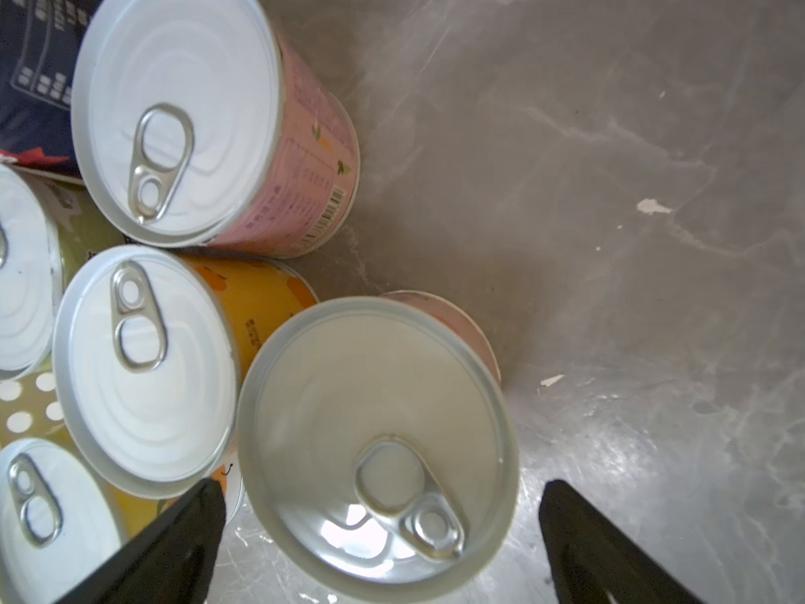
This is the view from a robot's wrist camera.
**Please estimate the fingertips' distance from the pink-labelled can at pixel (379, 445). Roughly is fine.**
~2 cm

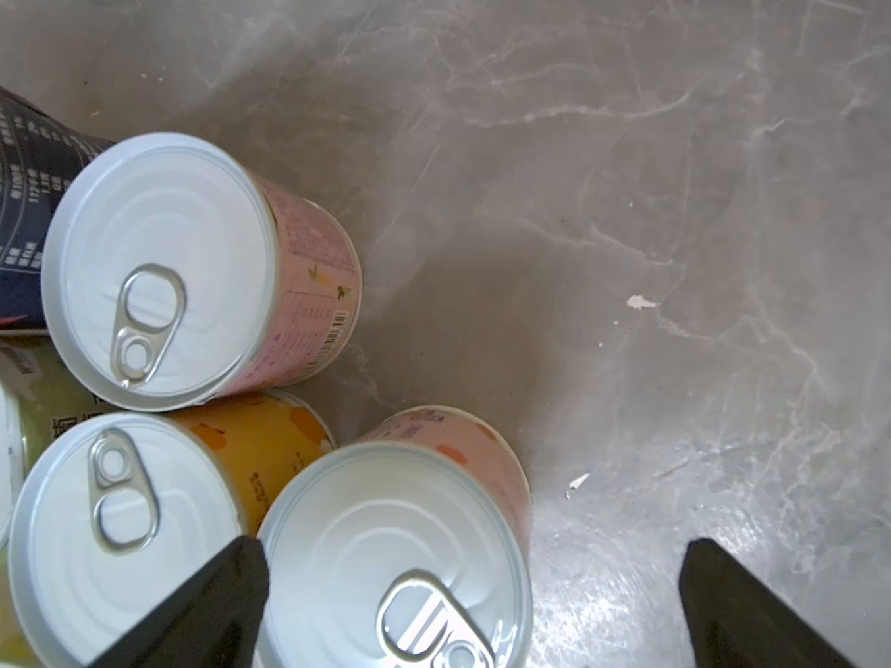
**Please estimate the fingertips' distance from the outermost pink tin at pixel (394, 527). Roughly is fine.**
~3 cm

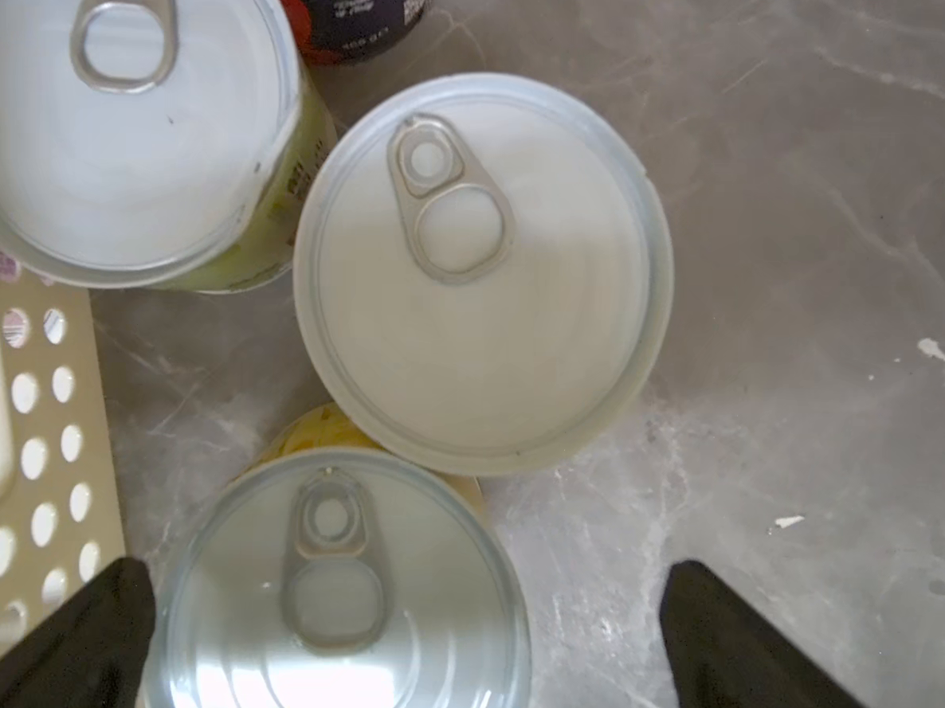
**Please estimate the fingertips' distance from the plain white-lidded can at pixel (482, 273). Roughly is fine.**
~6 cm

